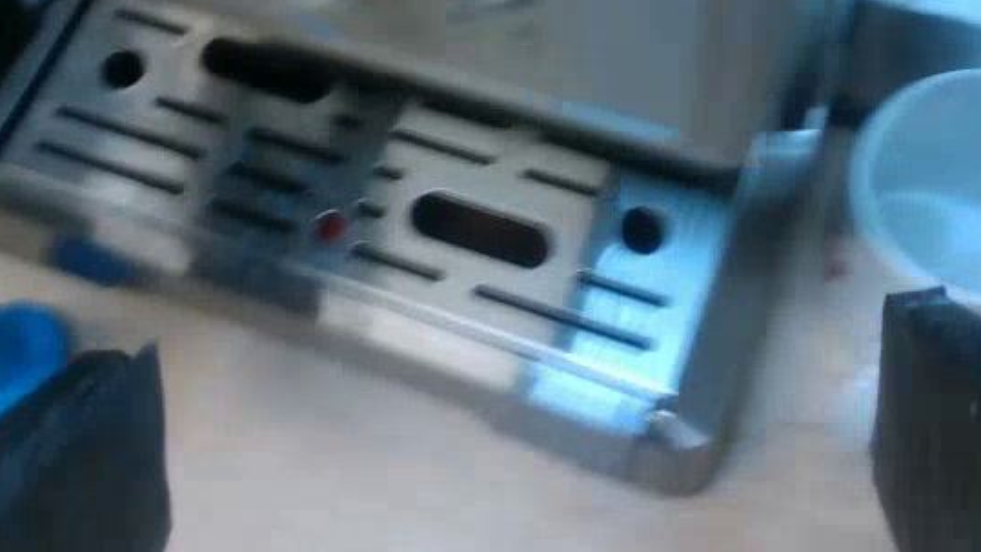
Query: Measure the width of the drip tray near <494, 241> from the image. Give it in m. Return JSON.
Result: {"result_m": 0.096}
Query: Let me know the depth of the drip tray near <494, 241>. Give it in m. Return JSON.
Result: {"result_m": 0.408}
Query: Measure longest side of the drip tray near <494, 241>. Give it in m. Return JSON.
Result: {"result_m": 0.316}
